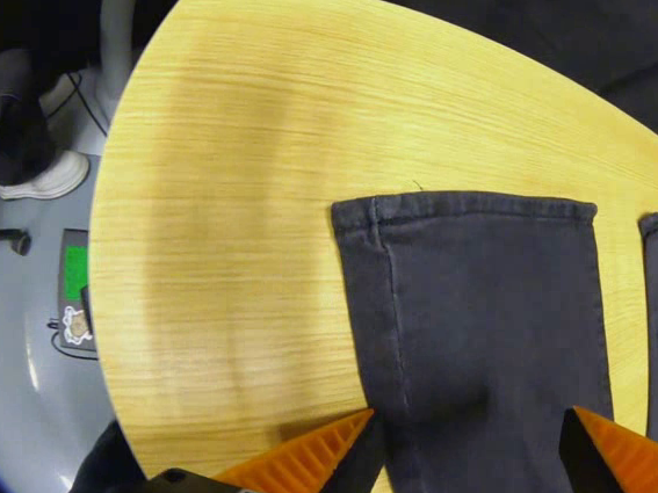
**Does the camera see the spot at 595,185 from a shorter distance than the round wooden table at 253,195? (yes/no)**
no

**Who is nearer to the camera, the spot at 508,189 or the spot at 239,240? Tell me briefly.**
The spot at 239,240 sits closer.

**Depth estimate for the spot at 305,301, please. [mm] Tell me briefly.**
That's 145 millimetres.

